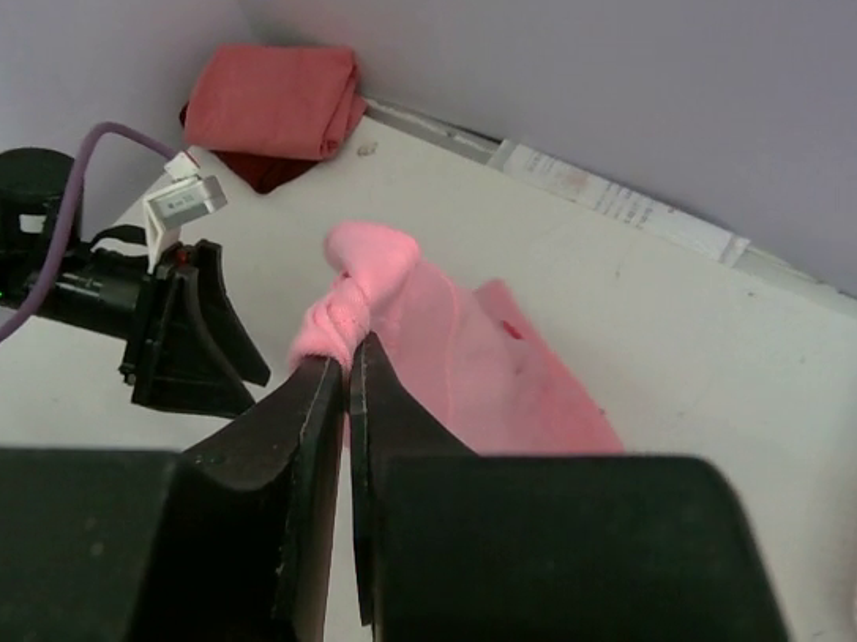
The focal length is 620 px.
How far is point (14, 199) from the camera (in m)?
0.397
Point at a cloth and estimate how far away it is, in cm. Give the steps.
Pixel: (262, 101)
Opposite edges: (190, 101), (365, 104)
Apparent size = sqrt((365 - 190)^2 + (104 - 101)^2) = 175 px
Physical size: about 25.2 cm
Distance = focal length * physical size / apparent size = 620 * 25.2 / 175 = 89.3 cm
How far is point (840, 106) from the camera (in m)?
0.510
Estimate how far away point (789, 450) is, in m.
0.561
